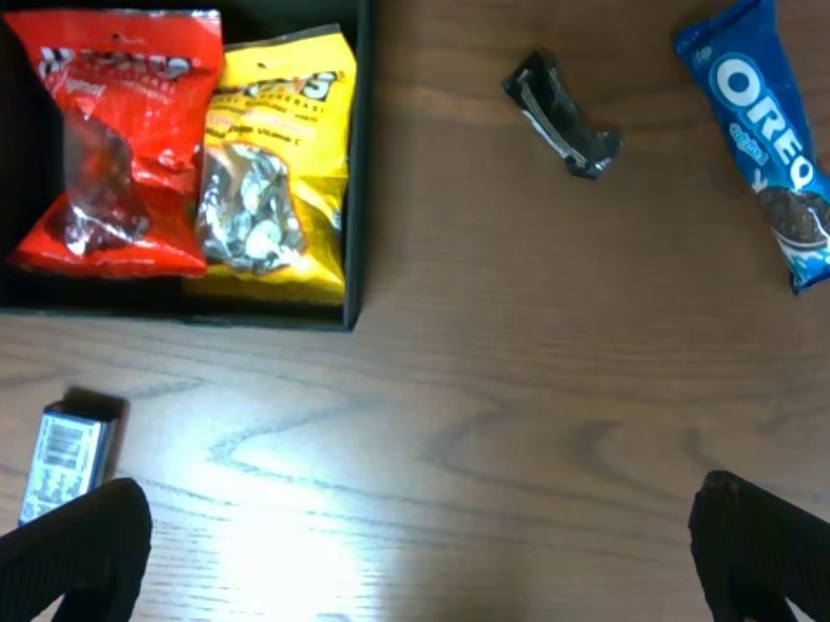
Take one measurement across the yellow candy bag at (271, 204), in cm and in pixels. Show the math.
Actual size ≈ 13.9 cm
Endpoints: (264, 298), (285, 36)
Size in the image = √((285 − 264)² + (298 − 36)²) = 263 px
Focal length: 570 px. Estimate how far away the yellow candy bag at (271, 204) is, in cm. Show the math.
Distance from the camera = focal length × actual size / size in the image = 570 × 13.9 / 263 = 30.1 cm
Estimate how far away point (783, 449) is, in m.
0.386
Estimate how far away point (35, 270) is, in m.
0.309
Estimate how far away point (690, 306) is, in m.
0.374
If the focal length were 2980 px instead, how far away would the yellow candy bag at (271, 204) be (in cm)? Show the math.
Distance from the camera = focal length × actual size / size in the image = 2980 × 13.9 / 263 = 157.5 cm
